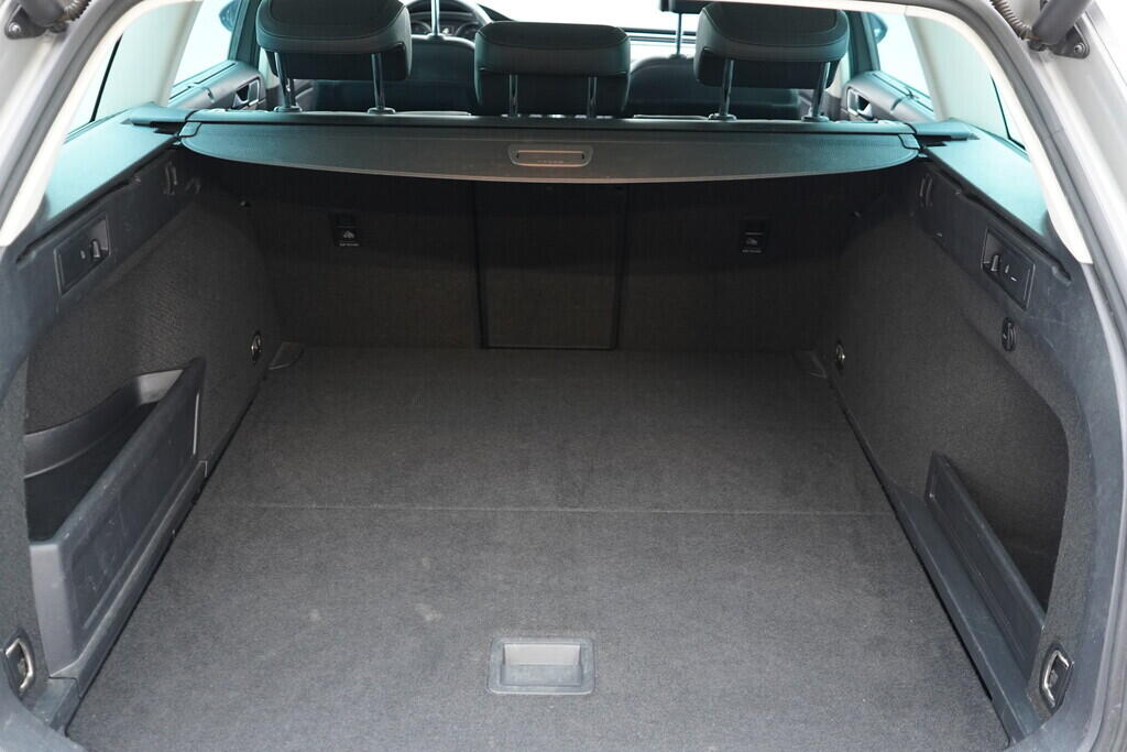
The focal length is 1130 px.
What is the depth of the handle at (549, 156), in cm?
160.7
